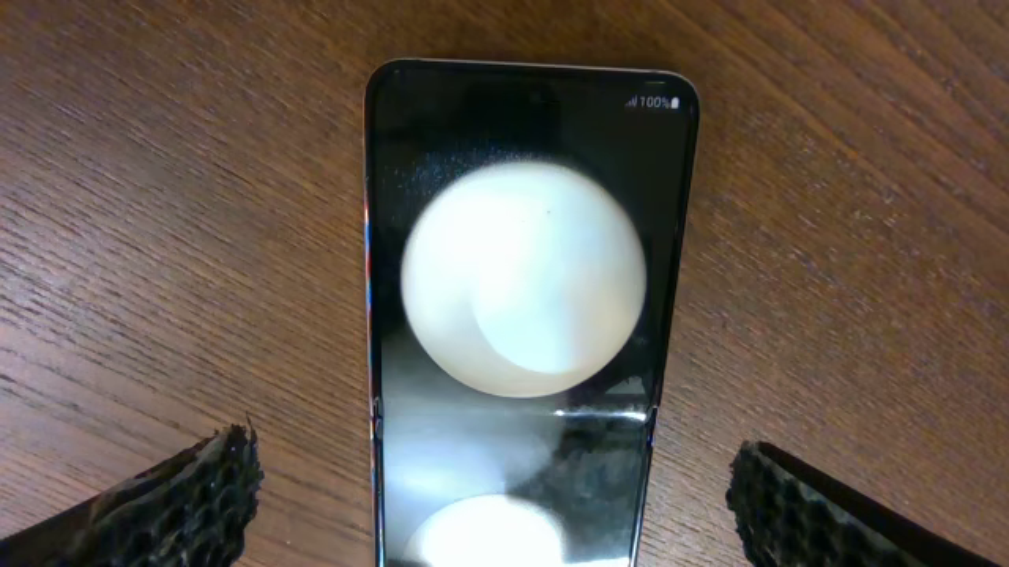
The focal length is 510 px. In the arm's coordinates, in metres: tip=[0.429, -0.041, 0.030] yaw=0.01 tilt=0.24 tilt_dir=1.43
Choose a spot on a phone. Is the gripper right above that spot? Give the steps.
Phone: at (516, 391)
Going straight down, the gripper lands at: (497, 391)
Offset right in the picture ≈ 0.005 m
Offset up in the picture ≈ 0.000 m
Picture right, in the arm's axes = (cos(yaw), sin(yaw)) = (cos(0.01), sin(0.01)) = (1.000, 0.010)
Picture up, in the arm's axes = (-sin(yaw), cos(yaw)) = (-0.010, 1.000)
Move = offset right × picture right + offset up × picture up = 0.005 × (1.000, 0.010) + 0.000 × (-0.010, 1.000) = (0.005, 0.000) m
Goal = tip + move = (0.429, -0.041) + (0.005, 0.000) = (0.434, -0.041) m
Length of the move = √(0.005² + 0.000²) = 0.005 m
Lined up (within 0.02 m)? 0.005 < 0.02, so yes
